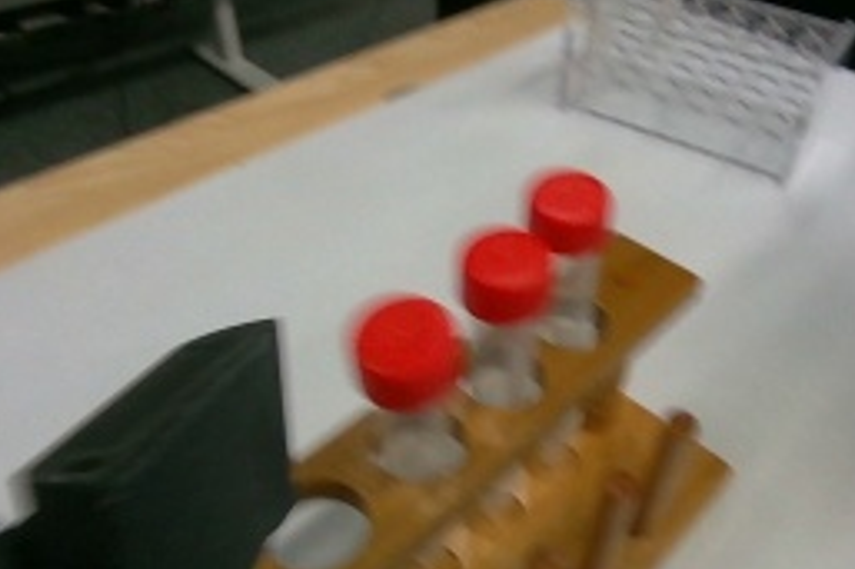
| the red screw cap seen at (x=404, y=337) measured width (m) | 0.02 |
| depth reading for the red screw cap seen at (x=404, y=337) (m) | 0.13 |
